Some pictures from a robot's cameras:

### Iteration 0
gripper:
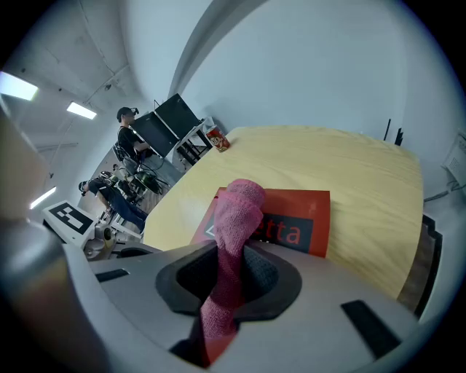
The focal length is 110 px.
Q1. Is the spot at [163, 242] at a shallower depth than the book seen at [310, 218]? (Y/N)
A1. N.

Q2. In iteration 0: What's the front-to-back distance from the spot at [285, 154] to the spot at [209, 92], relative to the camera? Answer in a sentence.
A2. From the camera, the spot at [209, 92] is more distant than the spot at [285, 154] by 895 mm.


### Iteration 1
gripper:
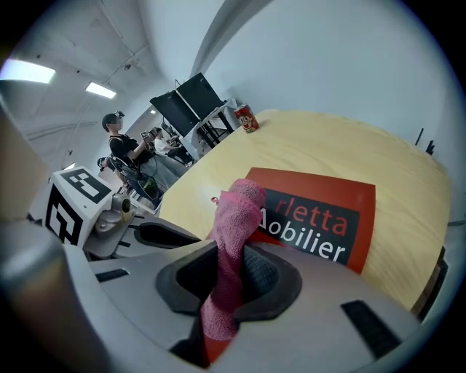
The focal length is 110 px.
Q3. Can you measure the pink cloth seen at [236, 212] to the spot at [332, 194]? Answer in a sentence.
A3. Measured in 3D, the distance from the pink cloth seen at [236, 212] to the spot at [332, 194] is 101 mm.

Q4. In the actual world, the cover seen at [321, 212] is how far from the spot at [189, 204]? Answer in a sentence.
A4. Between the cover seen at [321, 212] and the spot at [189, 204], the distance is 289 mm.


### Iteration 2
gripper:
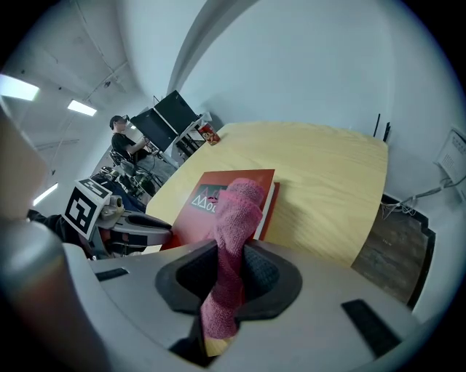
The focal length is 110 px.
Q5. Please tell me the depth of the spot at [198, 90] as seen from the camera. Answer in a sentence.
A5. Along the camera's viewing axis, the spot at [198, 90] is 1260 mm out.

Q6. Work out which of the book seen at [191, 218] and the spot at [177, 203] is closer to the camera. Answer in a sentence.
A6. Of the two, the book seen at [191, 218] and the spot at [177, 203], the one nearest the camera is the book seen at [191, 218].

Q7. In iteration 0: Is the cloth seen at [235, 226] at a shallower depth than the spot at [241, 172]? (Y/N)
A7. Y.

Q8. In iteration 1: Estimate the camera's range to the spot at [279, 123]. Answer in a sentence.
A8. Seen from the camera, the spot at [279, 123] lies at a depth of 292 mm.

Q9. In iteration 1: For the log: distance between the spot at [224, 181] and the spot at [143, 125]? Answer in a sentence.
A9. The segment joining the spot at [224, 181] and the spot at [143, 125] has a length of 5061 mm.

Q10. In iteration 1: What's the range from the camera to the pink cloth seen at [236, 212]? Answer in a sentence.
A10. The depth of the pink cloth seen at [236, 212] is 96 mm.

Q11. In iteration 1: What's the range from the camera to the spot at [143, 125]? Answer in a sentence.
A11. The z-distance from the camera to the spot at [143, 125] is 3293 mm.

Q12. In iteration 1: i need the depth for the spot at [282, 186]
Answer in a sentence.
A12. The distance between the lens and the spot at [282, 186] is 132 mm.

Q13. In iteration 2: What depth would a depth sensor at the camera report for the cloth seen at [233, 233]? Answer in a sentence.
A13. The cloth seen at [233, 233] appears at a camera distance of 89 mm.

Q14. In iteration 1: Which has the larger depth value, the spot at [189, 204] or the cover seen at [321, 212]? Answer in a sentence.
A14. Of the spot at [189, 204] and the cover seen at [321, 212], the more remote from the camera is the spot at [189, 204].

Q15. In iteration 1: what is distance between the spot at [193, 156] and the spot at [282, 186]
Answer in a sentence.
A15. The distance of the spot at [193, 156] from the spot at [282, 186] is about 1779 mm.

